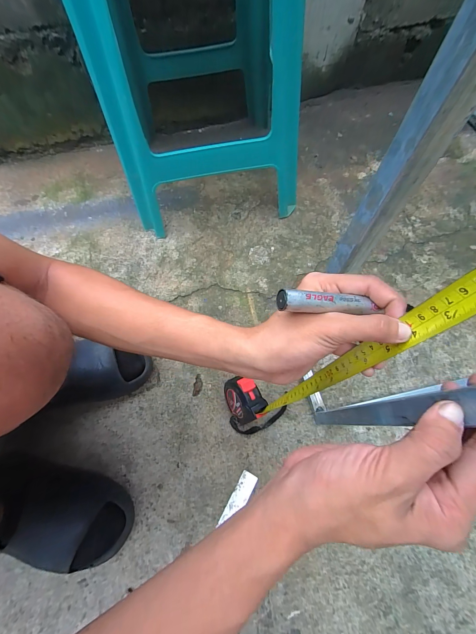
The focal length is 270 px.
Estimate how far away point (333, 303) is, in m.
0.198
